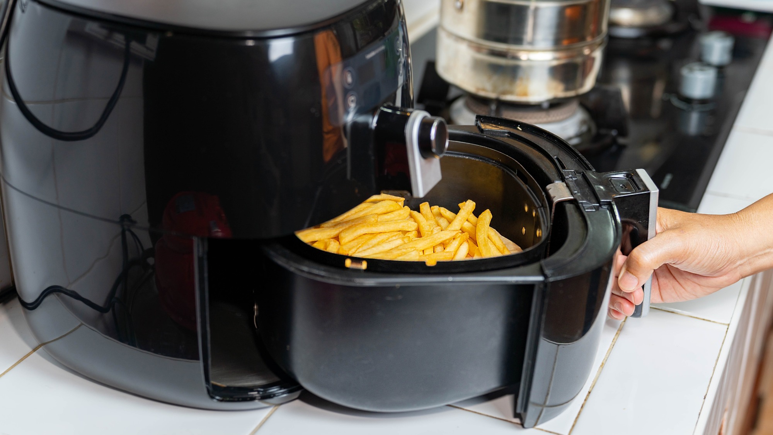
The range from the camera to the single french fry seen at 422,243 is 75.9 cm.
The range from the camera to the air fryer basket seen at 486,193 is 83.3 cm.
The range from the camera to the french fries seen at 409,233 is 78.6 cm.
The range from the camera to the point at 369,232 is 76.3 cm.
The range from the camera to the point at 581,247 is 70.4 cm.
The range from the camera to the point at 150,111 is 65.8 cm.
